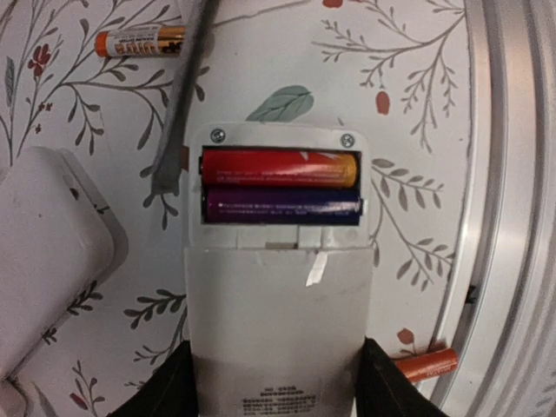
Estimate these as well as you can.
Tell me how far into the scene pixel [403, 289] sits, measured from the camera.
98 mm
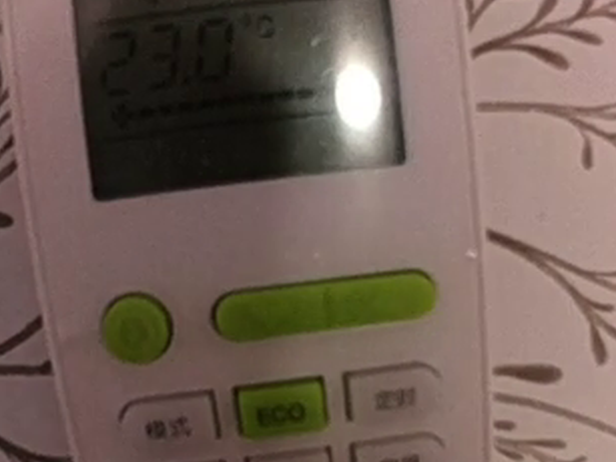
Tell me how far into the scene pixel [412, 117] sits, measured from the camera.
91 mm
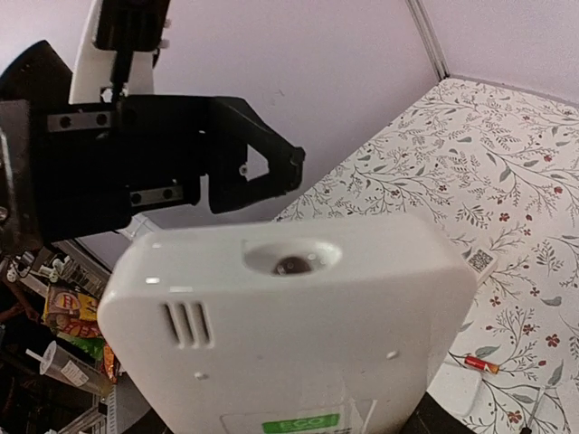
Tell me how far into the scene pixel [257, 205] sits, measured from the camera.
723 mm
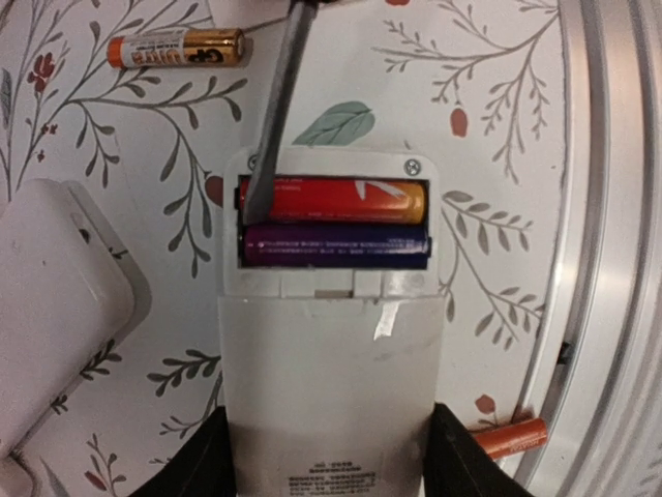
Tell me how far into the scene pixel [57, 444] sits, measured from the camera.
101 mm
